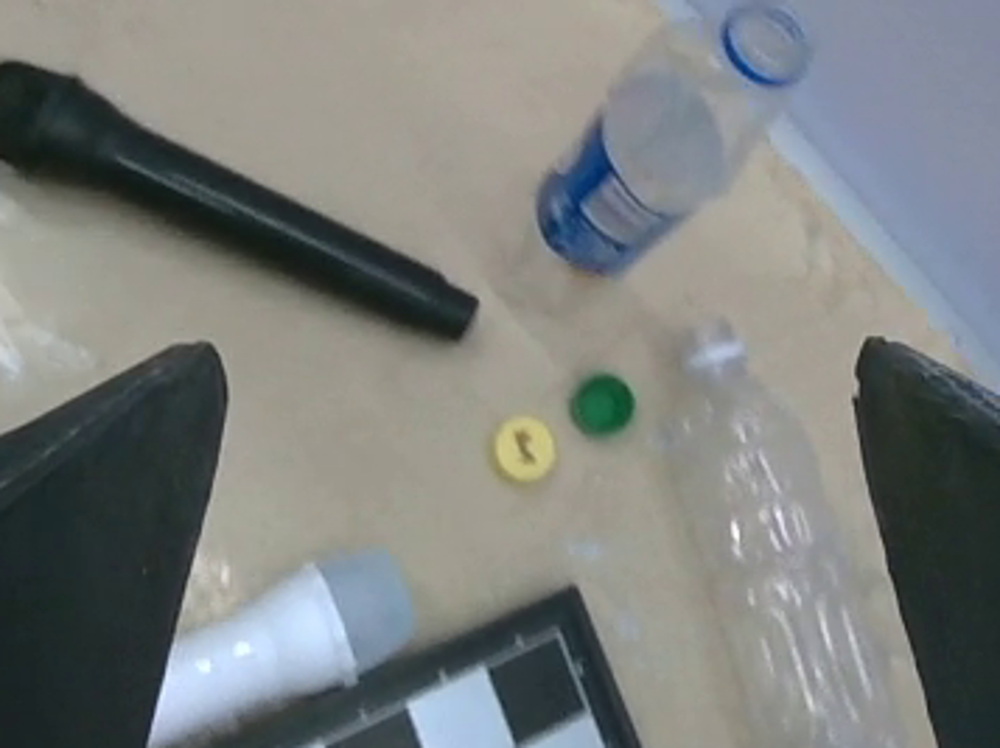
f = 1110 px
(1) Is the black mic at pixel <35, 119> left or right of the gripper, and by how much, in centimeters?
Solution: left: 20.8
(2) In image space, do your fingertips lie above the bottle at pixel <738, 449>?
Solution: yes
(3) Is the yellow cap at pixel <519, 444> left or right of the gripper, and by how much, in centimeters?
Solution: left: 1.1
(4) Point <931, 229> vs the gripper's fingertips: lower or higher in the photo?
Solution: higher
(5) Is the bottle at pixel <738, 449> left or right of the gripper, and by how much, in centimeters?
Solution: right: 9.0
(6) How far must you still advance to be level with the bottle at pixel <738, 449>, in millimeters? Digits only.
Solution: 170
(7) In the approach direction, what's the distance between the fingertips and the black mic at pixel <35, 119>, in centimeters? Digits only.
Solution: 24.1
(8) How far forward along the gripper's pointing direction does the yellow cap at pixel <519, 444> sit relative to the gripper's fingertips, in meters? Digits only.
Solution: 0.171
